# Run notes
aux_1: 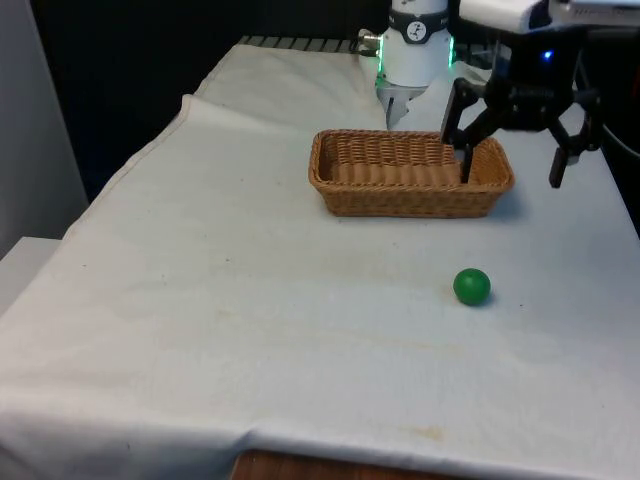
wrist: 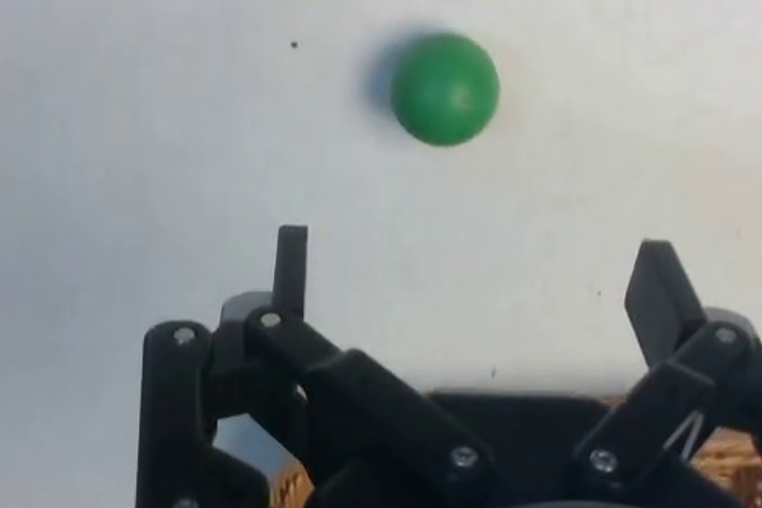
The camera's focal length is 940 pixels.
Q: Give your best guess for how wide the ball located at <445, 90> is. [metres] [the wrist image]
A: around 0.043 m
